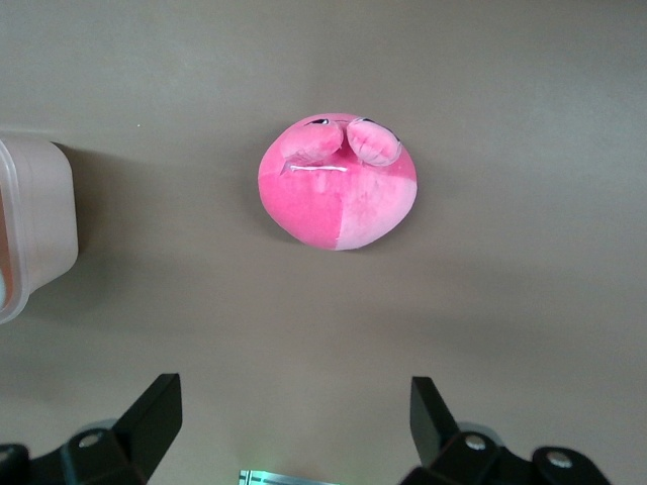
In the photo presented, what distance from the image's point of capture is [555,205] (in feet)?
1.753

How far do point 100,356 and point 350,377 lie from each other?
1.301 feet

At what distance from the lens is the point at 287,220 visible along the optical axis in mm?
447

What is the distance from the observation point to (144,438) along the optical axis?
0.119 meters

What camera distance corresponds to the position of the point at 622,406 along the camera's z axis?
602 mm

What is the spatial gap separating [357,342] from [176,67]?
46.0 cm

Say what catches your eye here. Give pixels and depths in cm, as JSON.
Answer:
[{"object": "toy", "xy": [339, 182], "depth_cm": 40.5}, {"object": "box", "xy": [35, 212], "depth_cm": 45.8}]

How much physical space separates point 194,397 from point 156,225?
283mm

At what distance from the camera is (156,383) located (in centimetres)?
16.0

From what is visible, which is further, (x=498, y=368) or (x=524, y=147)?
(x=498, y=368)

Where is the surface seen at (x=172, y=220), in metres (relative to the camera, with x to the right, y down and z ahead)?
(-0.220, -0.033, 0.559)

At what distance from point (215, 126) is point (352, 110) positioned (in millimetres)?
184

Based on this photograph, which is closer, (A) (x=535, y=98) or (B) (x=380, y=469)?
(A) (x=535, y=98)

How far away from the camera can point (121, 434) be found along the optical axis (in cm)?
11.5

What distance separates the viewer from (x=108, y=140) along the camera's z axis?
535 mm

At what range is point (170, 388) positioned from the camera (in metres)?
0.151

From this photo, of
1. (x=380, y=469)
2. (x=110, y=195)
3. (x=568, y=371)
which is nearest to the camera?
(x=110, y=195)

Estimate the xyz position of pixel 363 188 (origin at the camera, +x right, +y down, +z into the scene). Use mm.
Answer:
(39, -58, 411)
